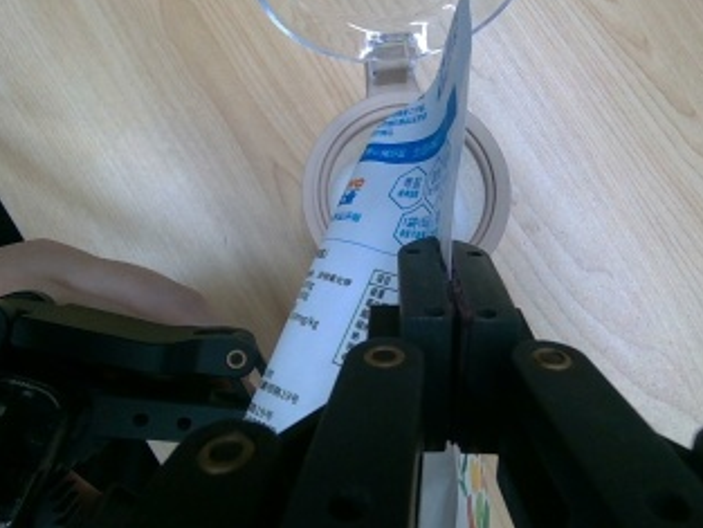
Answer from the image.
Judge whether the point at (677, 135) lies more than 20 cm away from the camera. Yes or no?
yes
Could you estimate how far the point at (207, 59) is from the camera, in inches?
11.3 in.
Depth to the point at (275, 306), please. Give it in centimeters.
About 27.7 cm.
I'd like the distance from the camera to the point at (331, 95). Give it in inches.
I'd estimate 11.1 in.
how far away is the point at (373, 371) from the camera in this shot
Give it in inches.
Depth: 2.8 in.
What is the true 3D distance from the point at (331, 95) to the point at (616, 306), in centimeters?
Best guess: 20.3 cm.
